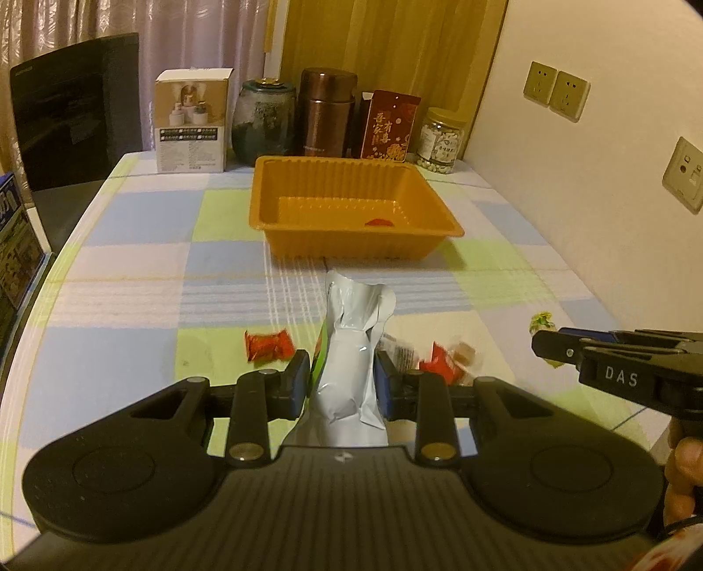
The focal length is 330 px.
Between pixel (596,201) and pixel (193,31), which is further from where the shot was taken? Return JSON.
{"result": "pixel (193,31)"}

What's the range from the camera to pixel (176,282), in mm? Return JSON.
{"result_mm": 352}

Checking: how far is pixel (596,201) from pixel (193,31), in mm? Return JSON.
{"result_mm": 1556}

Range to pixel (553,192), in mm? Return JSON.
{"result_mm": 552}

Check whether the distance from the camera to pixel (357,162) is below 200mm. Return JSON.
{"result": false}

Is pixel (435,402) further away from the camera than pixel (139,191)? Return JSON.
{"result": false}

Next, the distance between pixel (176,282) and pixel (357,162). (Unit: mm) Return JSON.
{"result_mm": 345}

